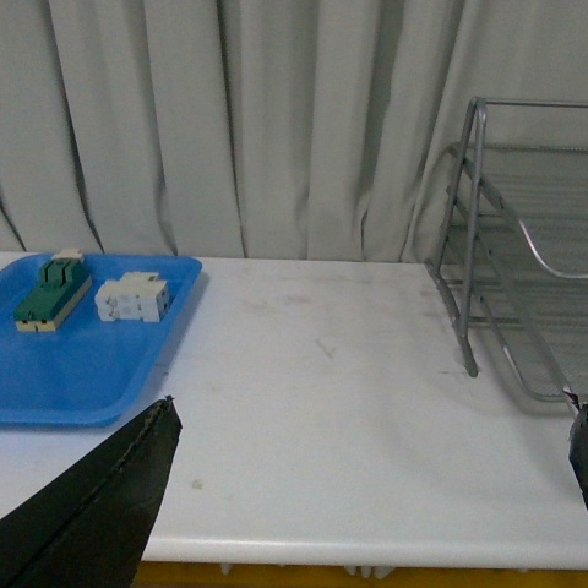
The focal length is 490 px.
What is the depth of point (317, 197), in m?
0.668
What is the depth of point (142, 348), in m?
0.541
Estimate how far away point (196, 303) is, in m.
0.637
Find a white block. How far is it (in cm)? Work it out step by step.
Position in the image: (130, 297)
Edges: (96, 297), (168, 297)
Size in pixels = 168 − 96 = 72 px
Physical size ≈ 8.1 cm
Depth = focal length × physical size ÷ size in pixels = 490 × 8.1 ÷ 72 = 55.1 cm
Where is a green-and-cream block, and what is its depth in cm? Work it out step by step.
Position in the image: (52, 290)
Edges: (27, 331), (81, 255)
Size in pixels = √((81 − 27)² + (331 − 255)²) = 93 px
Physical size ≈ 11.8 cm
Depth = focal length × physical size ÷ size in pixels = 490 × 11.8 ÷ 93 = 62.2 cm
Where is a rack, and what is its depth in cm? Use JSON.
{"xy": [472, 244], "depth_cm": 51.4}
